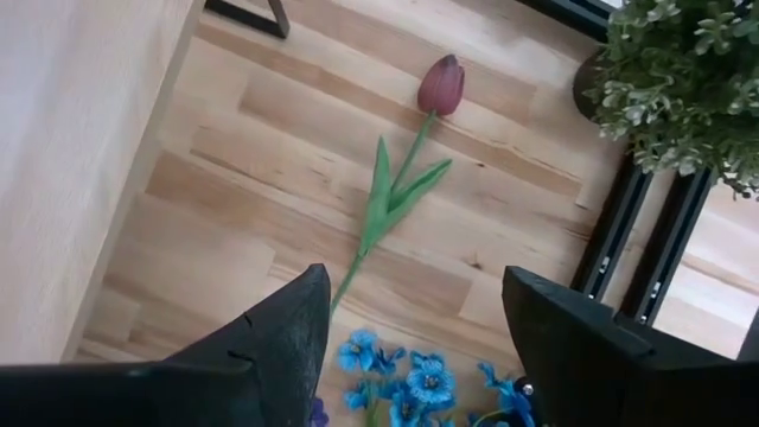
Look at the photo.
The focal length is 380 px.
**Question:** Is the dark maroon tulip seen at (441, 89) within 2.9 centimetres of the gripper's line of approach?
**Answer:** No

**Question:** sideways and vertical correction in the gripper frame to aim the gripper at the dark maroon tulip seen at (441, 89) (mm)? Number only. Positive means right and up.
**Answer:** (33, 40)

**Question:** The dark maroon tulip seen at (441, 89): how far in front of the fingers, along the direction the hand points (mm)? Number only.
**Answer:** 227

